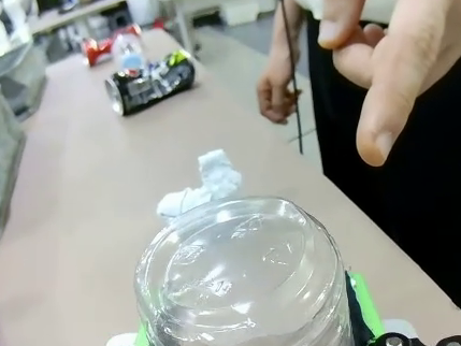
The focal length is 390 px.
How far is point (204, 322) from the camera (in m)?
0.109
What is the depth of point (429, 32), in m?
0.126
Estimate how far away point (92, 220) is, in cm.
31.2
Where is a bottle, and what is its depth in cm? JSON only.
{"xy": [241, 292], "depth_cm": 11.4}
